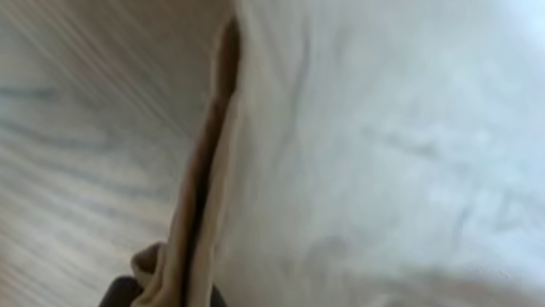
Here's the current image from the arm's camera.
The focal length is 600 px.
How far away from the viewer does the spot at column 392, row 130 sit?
around 242 mm
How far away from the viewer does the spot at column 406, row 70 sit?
around 232 mm
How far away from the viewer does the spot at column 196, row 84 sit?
around 227 mm
